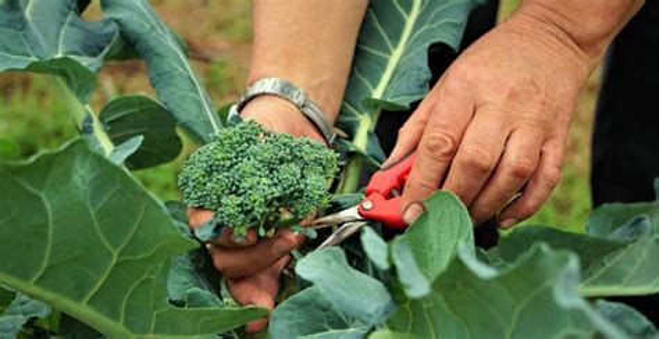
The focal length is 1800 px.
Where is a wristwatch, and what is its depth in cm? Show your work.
Pixel: (292, 97)
Edges: (252, 84), (335, 134)
Size in the image = √((335 - 252)² + (134 - 84)²) = 97 px
Real size ≈ 6.9 cm
Depth = focal length · real size / size in the image = 1800 · 6.9 / 97 = 128.0 cm
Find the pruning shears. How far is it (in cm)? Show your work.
Pixel: (371, 204)
Edges: (319, 247), (415, 159)
Size in the image = √((415 - 319)² + (247 - 159)²) = 130 px
Real size ≈ 8.8 cm
Depth = focal length · real size / size in the image = 1800 · 8.8 / 130 = 121.8 cm
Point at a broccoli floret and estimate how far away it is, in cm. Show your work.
Pixel: (257, 178)
Edges: (178, 181), (335, 174)
Size in the image = √((335 - 178)² + (181 - 174)²) = 157 px
Real size ≈ 10.2 cm
Depth = focal length · real size / size in the image = 1800 · 10.2 / 157 = 116.9 cm
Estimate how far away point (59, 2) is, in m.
1.348
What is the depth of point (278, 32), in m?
1.306
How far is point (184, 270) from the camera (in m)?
1.205
